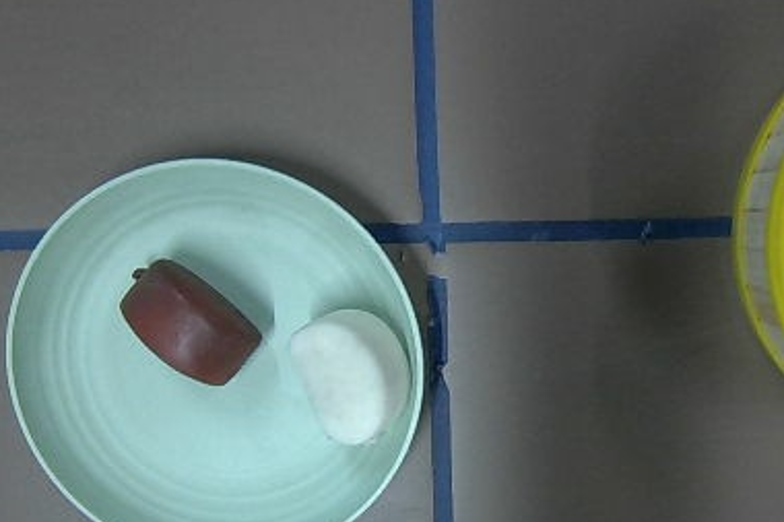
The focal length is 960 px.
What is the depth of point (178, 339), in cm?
43.6
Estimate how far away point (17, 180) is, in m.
0.469
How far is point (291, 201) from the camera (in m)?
0.454
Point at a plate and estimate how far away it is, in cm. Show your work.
Position in the image: (197, 471)
Endpoints: (67, 213), (364, 511)
Size in the image = √((364 - 67)² + (511 - 213)²) = 421 px
Real size ≈ 19.7 cm
Depth = focal length × real size / size in the image = 960 × 19.7 / 421 = 44.9 cm
